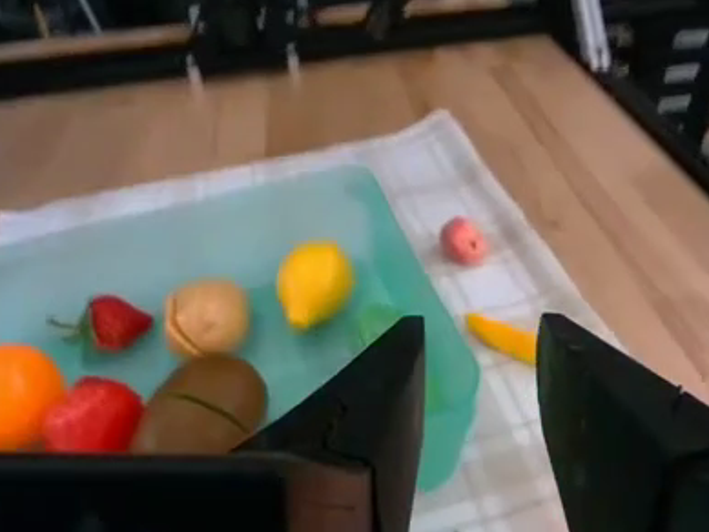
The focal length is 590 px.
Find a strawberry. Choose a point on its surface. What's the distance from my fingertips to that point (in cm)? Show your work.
Where the fingertips would meet: pixel (485, 346), depth ~ 11.0 cm
Strawberry: pixel (115, 321), depth ~ 32.5 cm
Ahead = object depth - fingertip depth = 32.5 - 11.0 = 21.5 cm
Right of the fingertips ~ -18.4 cm
Down from the fingertips ~ 2.4 cm
Straight-line distance = sqrt(ahead**2 + right**2 + down**2) = sqrt(21.5**2 + (-18.4)**2 + 2.4**2) = 28.4 cm
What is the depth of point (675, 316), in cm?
35.0
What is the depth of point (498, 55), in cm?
67.0
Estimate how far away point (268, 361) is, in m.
0.329
